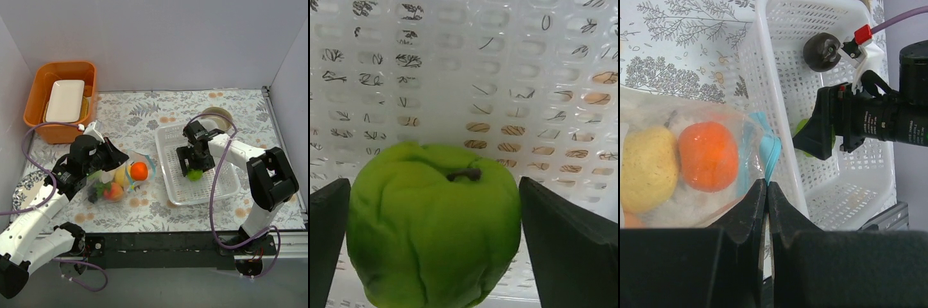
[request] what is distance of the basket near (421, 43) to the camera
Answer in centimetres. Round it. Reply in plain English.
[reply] The camera is 12 centimetres from the basket near (421, 43).
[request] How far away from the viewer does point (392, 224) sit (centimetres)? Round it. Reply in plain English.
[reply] I'd estimate 11 centimetres.
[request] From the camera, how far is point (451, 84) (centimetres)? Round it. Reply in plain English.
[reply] The camera is 13 centimetres from point (451, 84).
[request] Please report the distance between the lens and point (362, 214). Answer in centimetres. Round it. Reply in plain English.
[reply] About 12 centimetres from the camera.
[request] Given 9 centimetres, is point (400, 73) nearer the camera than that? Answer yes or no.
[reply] no
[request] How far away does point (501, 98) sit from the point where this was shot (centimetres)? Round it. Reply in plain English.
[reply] Its depth is about 14 centimetres.
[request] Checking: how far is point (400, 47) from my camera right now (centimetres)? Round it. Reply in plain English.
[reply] It's roughly 12 centimetres from the lens.
